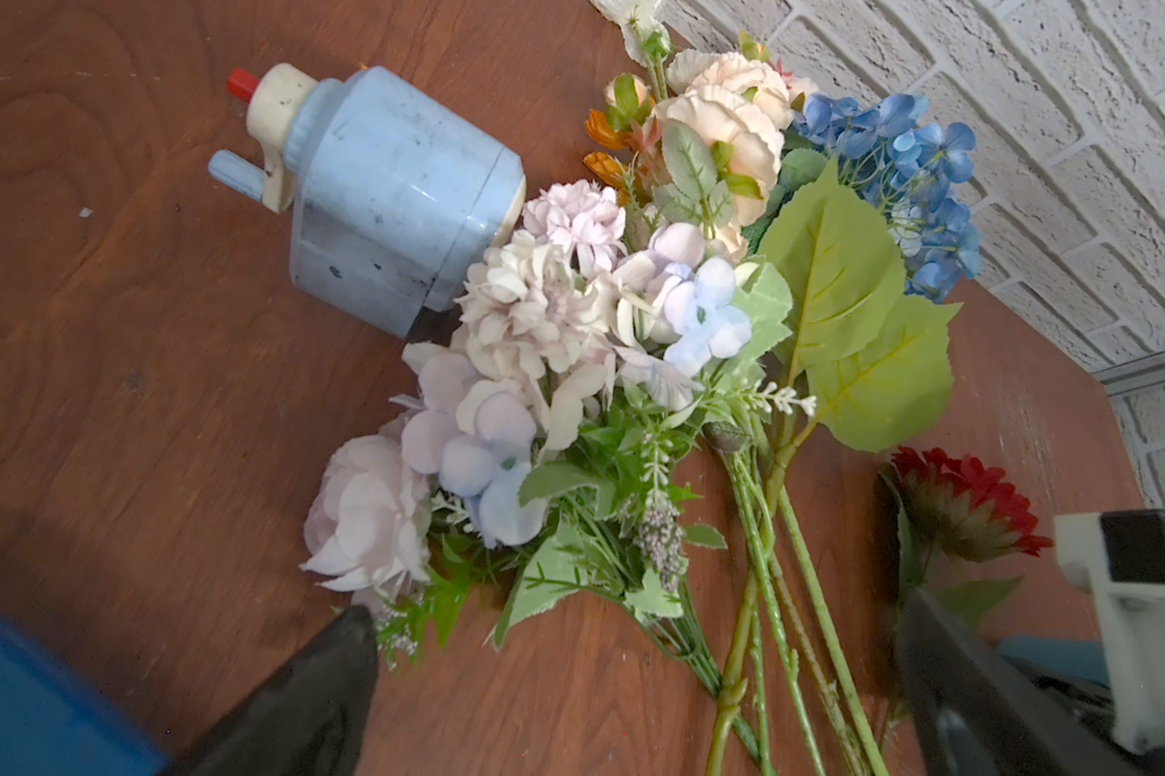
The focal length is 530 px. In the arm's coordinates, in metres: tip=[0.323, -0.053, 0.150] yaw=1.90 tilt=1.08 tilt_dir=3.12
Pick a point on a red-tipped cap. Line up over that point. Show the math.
Red-tipped cap: at (247, 89)
Spot straight below the gripper: (448, 639)
Error right in the image ≈ -0.099 m
Error up in the image ≈ 0.143 m
Image right, in the arm's axes = (cos(yaw), sin(yaw)) = (cos(1.90), sin(1.90)) = (-0.323, 0.946)
Image up, in the arm's axes = (-sin(yaw), cos(yaw)) = (-0.946, -0.323)
Move = error right × image right + error up × image up = -0.099 × (-0.323, 0.946) + 0.143 × (-0.946, -0.323) = (-0.103, -0.140) m
Target = tip + move = (0.323, -0.053) + (-0.103, -0.140) = (0.220, -0.193) m
Length of the move = √((-0.103)² + (-0.140)²) = 0.174 m
Lined up already (within 0.02 m)? 0.174 ≥ 0.02, so no
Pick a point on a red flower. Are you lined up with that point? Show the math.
Red flower: at (966, 508)
Spot straight below the gripper: (448, 639)
Error right in the image ≈ 0.309 m
Error up in the image ≈ 0.064 m
Image right, in the arm's axes = (cos(yaw), sin(yaw)) = (cos(1.90), sin(1.90)) = (-0.323, 0.946)
Image up, in the arm's axes = (-sin(yaw), cos(yaw)) = (-0.946, -0.323)
Move = error right × image right + error up × image up = 0.309 × (-0.323, 0.946) + 0.064 × (-0.946, -0.323) = (-0.160, 0.272) m
Target = tip + move = (0.323, -0.053) + (-0.160, 0.272) = (0.163, 0.219) m
Length of the move = √((-0.160)² + 0.272²) = 0.316 m
Lined up (within 0.02 m)? 0.316 ≥ 0.02, so no
